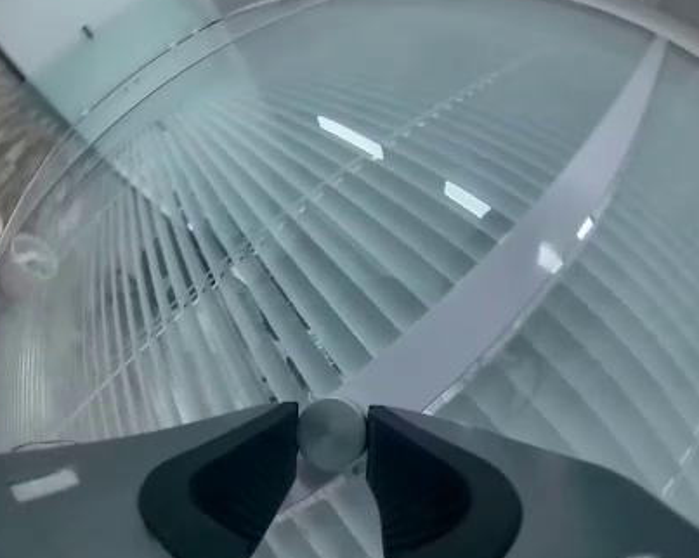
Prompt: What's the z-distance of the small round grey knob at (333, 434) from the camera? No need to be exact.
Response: 10 cm

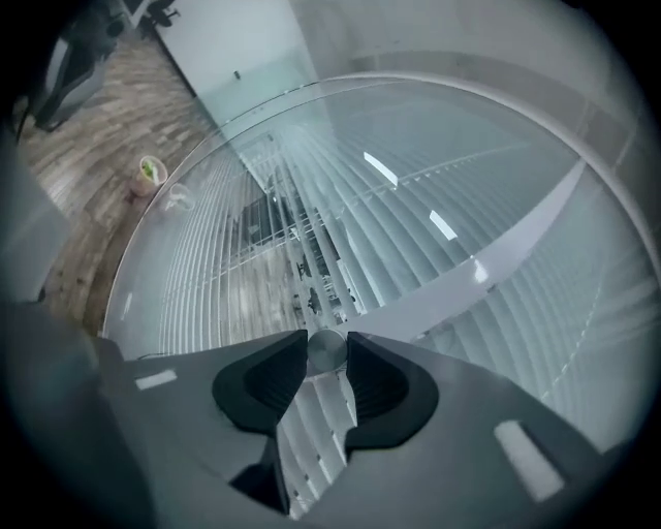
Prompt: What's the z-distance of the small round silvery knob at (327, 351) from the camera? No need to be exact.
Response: 9 cm

